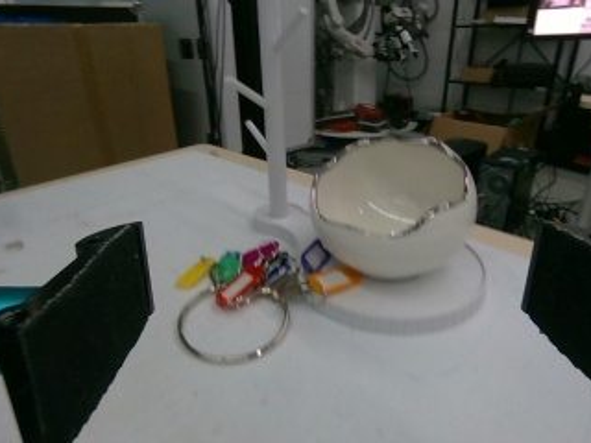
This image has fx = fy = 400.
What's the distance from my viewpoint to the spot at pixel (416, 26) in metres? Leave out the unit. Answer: 2.75
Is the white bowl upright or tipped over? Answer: It is sitting with its opening facing up, tilted a little toward the camera.
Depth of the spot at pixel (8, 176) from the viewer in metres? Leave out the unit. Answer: 2.10
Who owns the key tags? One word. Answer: Unknown
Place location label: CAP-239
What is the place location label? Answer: CAP-239
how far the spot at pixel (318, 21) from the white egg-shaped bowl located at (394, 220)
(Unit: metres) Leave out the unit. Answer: 2.60
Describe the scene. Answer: A white tabletop holds a metal ring with colourful key tags, next to a white bowl with a jagged, silvery rim and a white stand with pegs. Black gripper fingers show at the left and right edges. Behind the table are a large cardboard box, shelving and assorted equipment.
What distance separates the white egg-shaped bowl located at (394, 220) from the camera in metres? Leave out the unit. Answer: 0.38
